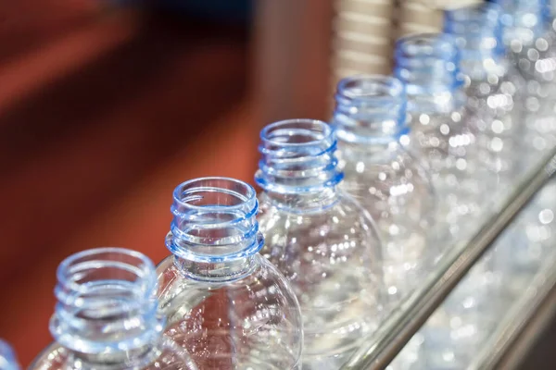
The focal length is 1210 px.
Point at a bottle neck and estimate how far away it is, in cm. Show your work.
Position in the image: (107, 308)
Opposite edges: (103, 248), (110, 365)
Size in the image = sqrt((110 - 103)^2 + (365 - 248)^2) = 117 px
Actual size ≈ 3.4 cm
Depth = focal length * actual size / size in the image = 1210 * 3.4 / 117 = 35.2 cm
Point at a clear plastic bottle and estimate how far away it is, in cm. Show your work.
Position in the image: (386, 176)
Opposite edges: (359, 76), (414, 287)
Size in the image = sqrt((414 - 359)^2 + (287 - 76)^2) = 218 px
Actual size ≈ 9.0 cm
Depth = focal length * actual size / size in the image = 1210 * 9.0 / 218 = 50.0 cm
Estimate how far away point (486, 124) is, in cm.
57.9
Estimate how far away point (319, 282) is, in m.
0.457
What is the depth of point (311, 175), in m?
0.426
